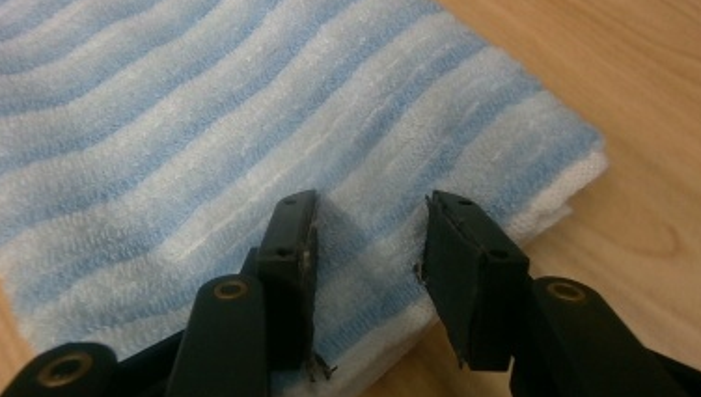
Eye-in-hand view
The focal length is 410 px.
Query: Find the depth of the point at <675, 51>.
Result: Approx. 13.6 centimetres
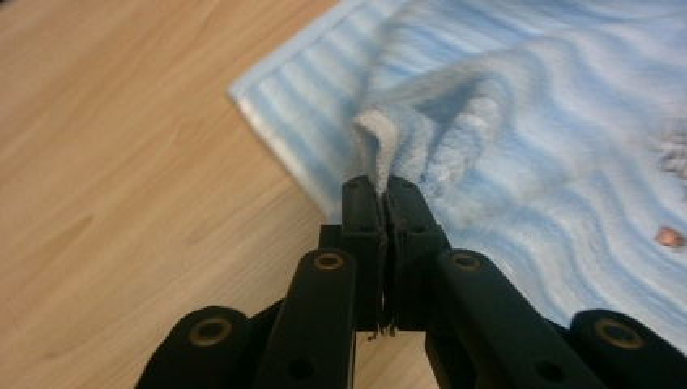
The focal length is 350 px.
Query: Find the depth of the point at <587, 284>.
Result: Approx. 16.7 centimetres
